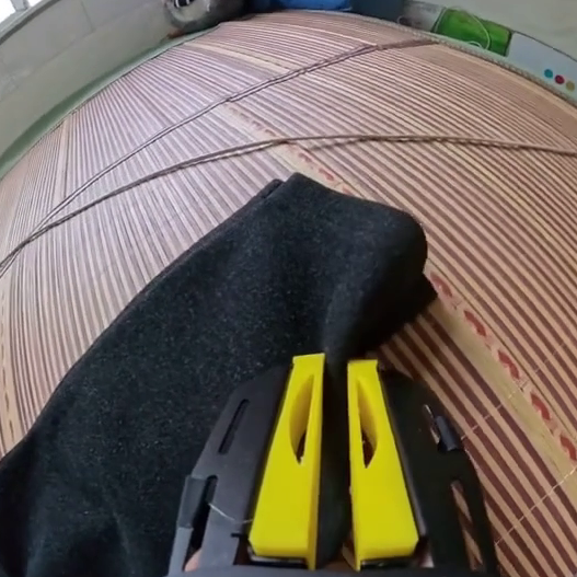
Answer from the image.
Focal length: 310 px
**Question:** Could you estimate how far the spot at pixel (176, 193) is from the camera?
**Answer:** The depth is 33.4 cm.

**Question:** From where this photo was taken, how far away is the spot at pixel (572, 234)?
**Answer:** Approximately 21.3 cm.

**Question:** I need to know: is the spot at pixel (221, 154) nearer the camera than the spot at pixel (171, 264) is? Answer yes or no.
**Answer:** No

**Question:** Which sits closer to the camera, the spot at pixel (440, 264) or the spot at pixel (545, 169), in this frame?
**Answer:** Pretty sure it's the spot at pixel (440, 264).

